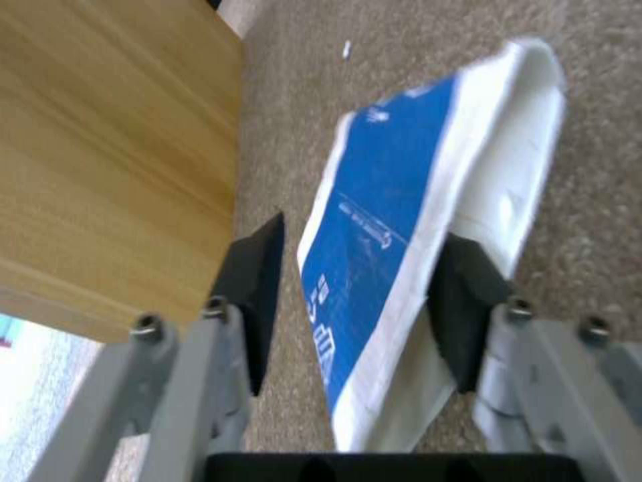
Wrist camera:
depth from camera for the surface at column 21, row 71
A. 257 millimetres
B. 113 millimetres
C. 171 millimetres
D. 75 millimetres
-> A.
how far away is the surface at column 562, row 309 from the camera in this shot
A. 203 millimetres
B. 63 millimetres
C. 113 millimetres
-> C.
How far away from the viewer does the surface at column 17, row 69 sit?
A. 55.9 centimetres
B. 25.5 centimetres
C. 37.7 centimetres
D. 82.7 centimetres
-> B.
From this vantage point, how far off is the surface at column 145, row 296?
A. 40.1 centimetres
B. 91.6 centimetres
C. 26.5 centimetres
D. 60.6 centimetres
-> C.
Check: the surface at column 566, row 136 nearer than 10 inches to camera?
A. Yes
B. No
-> A.
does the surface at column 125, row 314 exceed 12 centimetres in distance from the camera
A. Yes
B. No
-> A.
